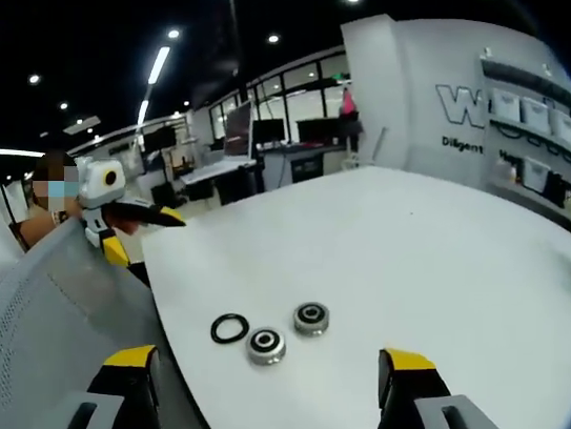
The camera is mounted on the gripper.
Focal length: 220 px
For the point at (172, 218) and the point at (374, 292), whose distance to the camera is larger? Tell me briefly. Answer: the point at (172, 218)
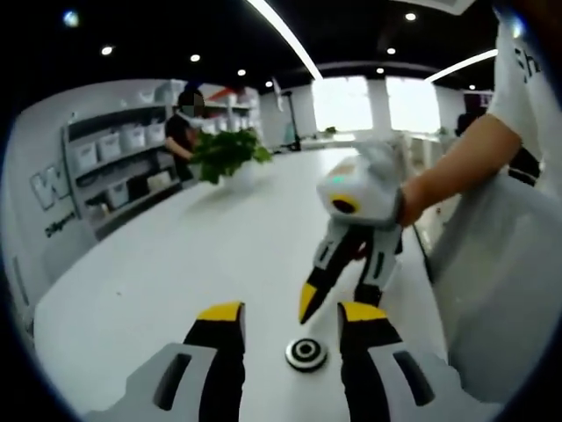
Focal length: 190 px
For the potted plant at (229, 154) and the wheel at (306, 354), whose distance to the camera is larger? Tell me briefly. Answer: the potted plant
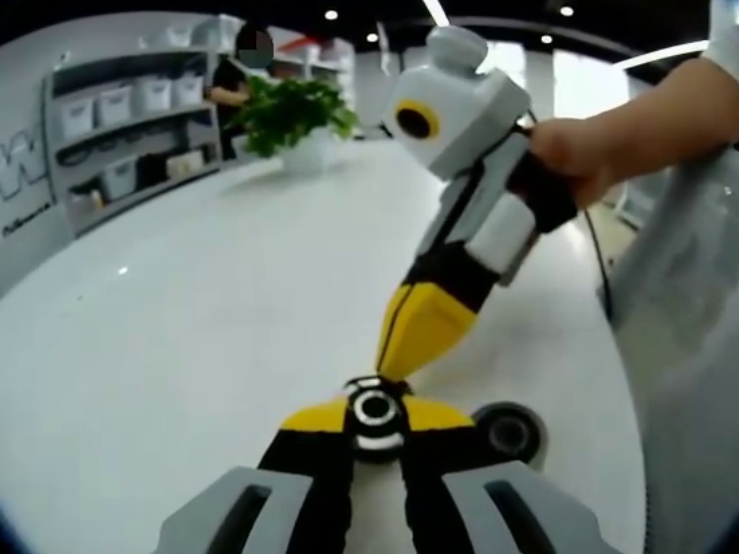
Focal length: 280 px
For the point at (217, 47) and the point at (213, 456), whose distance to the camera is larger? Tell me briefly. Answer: the point at (217, 47)
